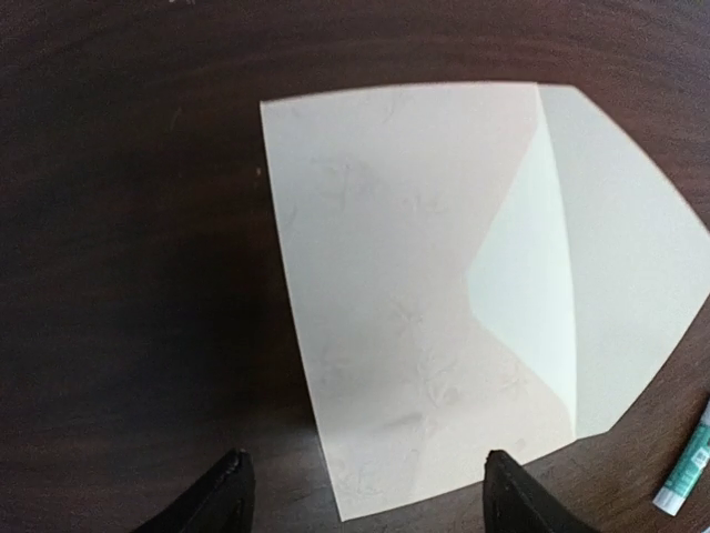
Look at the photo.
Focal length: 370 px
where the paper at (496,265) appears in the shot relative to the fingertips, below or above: above
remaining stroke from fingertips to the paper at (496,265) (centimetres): 6.4
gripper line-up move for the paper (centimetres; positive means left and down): [-4.8, -3.4]
